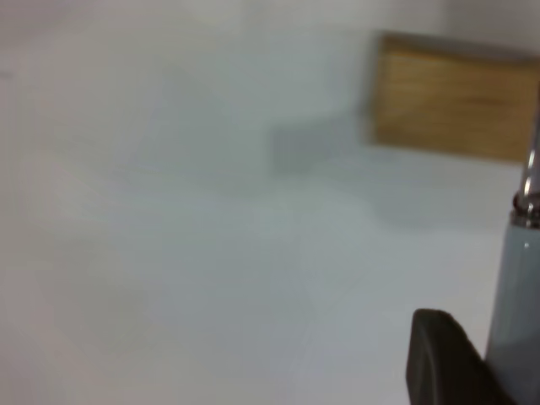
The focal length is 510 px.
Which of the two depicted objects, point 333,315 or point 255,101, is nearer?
point 255,101

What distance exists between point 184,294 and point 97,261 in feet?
0.146

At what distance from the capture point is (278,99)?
197 millimetres

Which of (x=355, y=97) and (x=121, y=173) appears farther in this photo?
(x=121, y=173)

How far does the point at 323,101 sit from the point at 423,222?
0.066m

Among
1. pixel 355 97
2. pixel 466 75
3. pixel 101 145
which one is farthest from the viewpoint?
pixel 101 145

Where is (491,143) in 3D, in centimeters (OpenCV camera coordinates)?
(7.2, -2.0, 16.5)

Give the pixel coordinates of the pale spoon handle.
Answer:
(514,313)

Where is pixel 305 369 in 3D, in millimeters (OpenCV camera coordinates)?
(20, 83, 261)

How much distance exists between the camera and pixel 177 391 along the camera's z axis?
282 mm

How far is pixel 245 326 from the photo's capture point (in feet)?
0.833

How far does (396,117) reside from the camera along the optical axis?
167 millimetres

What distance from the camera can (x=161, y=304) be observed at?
256 millimetres

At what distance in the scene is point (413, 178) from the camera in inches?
8.06

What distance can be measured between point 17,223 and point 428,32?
19.8cm

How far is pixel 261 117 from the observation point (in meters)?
0.202

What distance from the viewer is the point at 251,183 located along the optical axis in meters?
0.216

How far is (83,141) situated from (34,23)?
0.049m
